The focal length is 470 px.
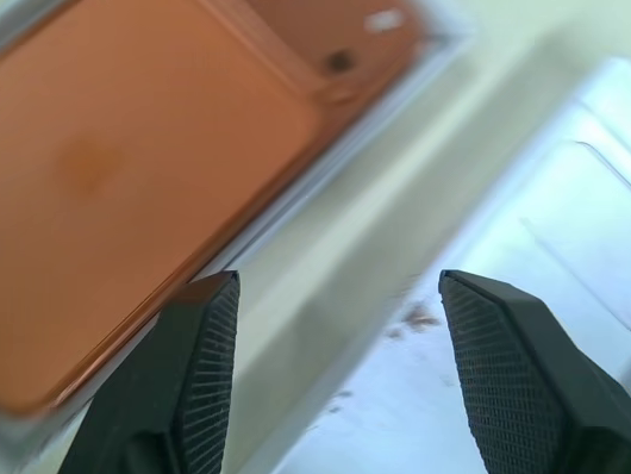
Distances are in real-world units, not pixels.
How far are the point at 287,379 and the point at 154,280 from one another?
0.055 meters

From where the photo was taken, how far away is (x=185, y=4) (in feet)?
0.419

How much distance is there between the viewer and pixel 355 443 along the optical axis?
14.2 cm

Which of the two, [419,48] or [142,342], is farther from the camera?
[419,48]

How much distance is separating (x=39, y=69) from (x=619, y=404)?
0.454ft

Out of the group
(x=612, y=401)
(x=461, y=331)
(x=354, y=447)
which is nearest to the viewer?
(x=612, y=401)

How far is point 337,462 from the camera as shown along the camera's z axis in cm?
14.0

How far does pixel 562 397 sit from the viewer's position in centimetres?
6.1

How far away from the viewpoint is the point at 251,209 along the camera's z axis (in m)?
0.123

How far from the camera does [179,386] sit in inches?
2.41

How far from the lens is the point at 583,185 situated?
17.6 cm

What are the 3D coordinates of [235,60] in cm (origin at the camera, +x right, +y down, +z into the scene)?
(-2.2, -4.8, 12.9)

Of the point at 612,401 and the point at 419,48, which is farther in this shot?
the point at 419,48

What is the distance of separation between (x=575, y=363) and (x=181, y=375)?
5.5cm

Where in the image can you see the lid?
(116, 172)

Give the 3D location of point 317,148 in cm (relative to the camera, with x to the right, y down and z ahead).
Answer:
(0.0, -2.4, 13.1)

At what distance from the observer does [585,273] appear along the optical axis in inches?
6.74
